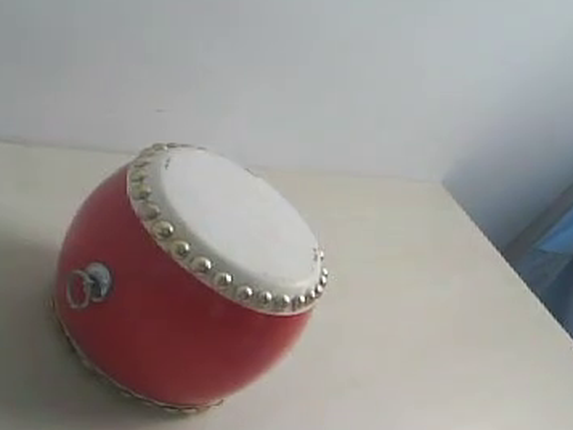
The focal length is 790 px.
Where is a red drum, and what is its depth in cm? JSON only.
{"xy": [185, 284], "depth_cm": 38.7}
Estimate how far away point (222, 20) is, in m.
0.552
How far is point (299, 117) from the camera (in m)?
0.714
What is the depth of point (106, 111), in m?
0.556
